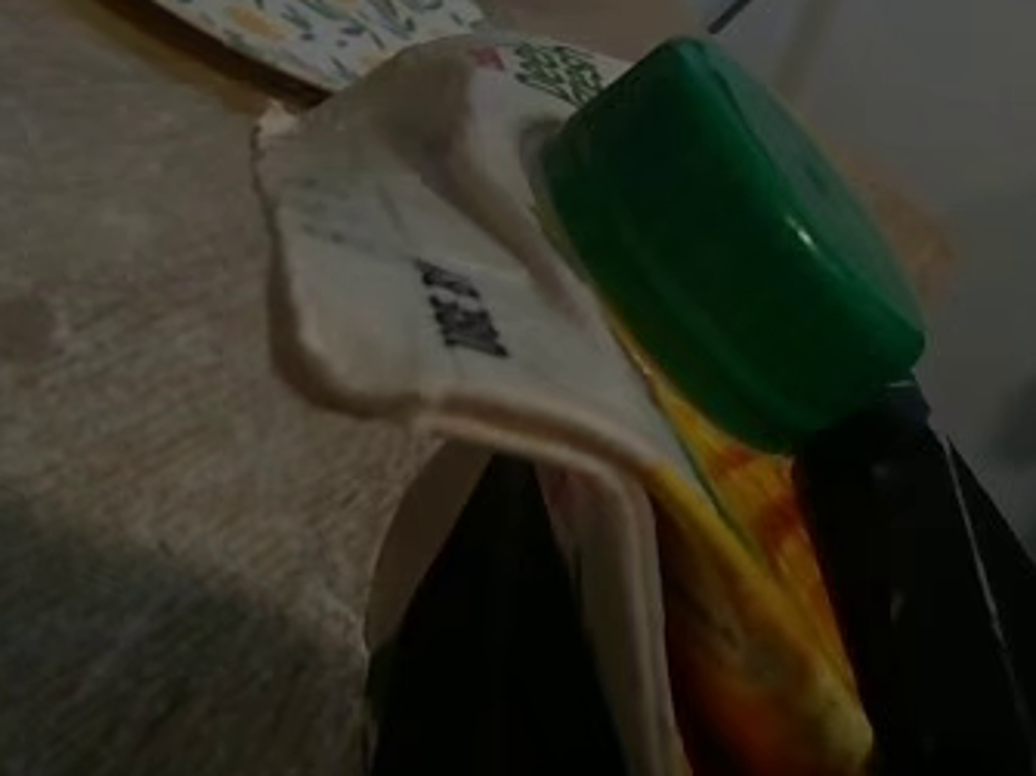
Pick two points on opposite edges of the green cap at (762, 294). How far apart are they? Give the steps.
Physical size ≈ 2.5 cm
Opposite edges: (610, 87), (850, 413)
Size in the image = √((850 − 610)² + (413 − 87)²) = 405 px
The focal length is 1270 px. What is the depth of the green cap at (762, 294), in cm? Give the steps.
Distance = focal length × physical size ÷ size in the image = 1270 × 2.5 ÷ 405 = 7.8 cm
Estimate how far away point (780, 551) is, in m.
0.071
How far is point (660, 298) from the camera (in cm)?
7.5
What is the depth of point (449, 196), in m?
0.075
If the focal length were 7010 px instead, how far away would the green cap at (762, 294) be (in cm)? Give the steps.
Distance = focal length × physical size ÷ size in the image = 7010 × 2.5 ÷ 405 = 43.3 cm
